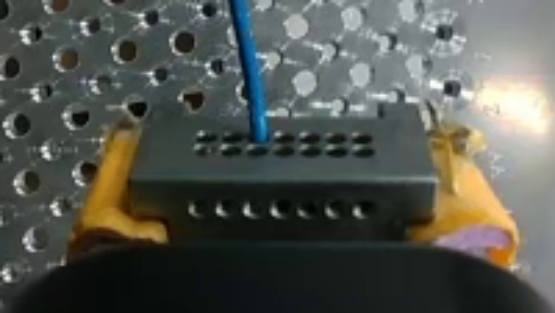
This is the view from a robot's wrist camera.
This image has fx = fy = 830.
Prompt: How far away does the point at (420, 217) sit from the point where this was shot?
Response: about 11.9 cm

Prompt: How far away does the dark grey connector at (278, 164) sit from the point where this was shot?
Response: about 11.8 cm

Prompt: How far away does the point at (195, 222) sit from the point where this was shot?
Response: about 12.0 cm

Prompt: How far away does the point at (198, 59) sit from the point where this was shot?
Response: about 30.3 cm

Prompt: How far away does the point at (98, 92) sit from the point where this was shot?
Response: about 30.4 cm

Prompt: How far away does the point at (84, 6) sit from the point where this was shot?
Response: about 29.7 cm

